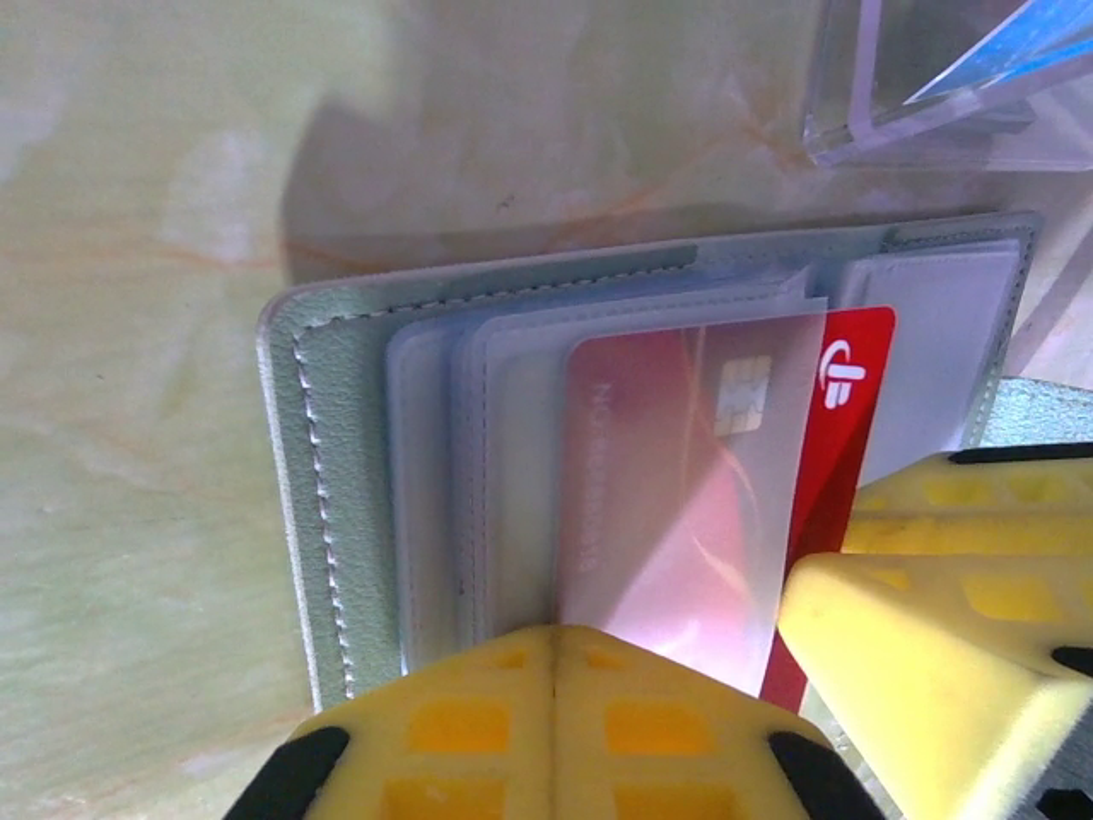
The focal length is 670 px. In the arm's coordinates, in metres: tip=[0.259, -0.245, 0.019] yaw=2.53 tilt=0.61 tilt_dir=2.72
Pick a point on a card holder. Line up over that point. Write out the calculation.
Card holder: pixel (333, 513)
Going straight down, the gripper lands at: (554, 619)
Offset right in the picture ≈ -0.027 m
Offset up in the picture ≈ 0.024 m
Picture right, in the arm's axes = (cos(yaw), sin(yaw)) = (cos(2.53), sin(2.53)) = (-0.819, 0.574)
Picture up, in the arm's axes = (-sin(yaw), cos(yaw)) = (-0.574, -0.819)
Move = offset right × picture right + offset up × picture up = -0.027 × (-0.819, 0.574) + 0.024 × (-0.574, -0.819) = (0.008, -0.035) m
Target = tip + move = (0.259, -0.245) + (0.008, -0.035) = (0.267, -0.280) m
Length of the move = √(0.008² + (-0.035)²) = 0.036 m
Lined up to begin with (within 0.02 m)? 0.036 ≥ 0.02, so no
